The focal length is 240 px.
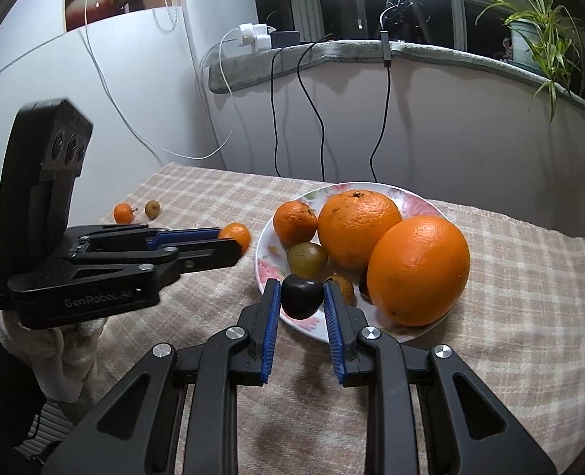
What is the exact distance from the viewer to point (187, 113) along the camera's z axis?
0.495 m

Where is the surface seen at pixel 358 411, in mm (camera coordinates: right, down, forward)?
(41, 113, 122)

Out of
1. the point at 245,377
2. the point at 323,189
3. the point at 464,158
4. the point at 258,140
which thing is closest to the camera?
the point at 245,377

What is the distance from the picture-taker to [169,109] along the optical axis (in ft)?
1.460

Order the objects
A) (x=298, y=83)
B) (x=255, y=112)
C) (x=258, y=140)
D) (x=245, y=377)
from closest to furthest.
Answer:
(x=245, y=377) → (x=298, y=83) → (x=255, y=112) → (x=258, y=140)

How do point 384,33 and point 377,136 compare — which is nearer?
point 384,33

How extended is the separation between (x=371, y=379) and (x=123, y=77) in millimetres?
571

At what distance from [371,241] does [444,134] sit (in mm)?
329

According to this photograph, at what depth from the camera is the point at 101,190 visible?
359 mm

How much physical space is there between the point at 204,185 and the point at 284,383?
0.325 meters

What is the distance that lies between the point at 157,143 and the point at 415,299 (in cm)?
55.5

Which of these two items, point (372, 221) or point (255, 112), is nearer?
point (372, 221)

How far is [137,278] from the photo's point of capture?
0.282 ft

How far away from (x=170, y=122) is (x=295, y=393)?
56.7 centimetres

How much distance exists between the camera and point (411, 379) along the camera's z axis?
63 mm

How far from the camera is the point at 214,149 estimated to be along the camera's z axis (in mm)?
612

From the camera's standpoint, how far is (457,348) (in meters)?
0.135

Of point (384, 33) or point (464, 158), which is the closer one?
point (384, 33)

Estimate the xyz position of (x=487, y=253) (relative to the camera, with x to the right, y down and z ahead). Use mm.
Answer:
(200, 19, 188)

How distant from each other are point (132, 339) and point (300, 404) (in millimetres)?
165

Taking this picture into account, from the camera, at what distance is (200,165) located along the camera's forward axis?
0.585 metres

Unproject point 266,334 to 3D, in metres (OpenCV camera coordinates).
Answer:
(-0.009, 0.035, 0.081)

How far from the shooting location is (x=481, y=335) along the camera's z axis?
0.135m
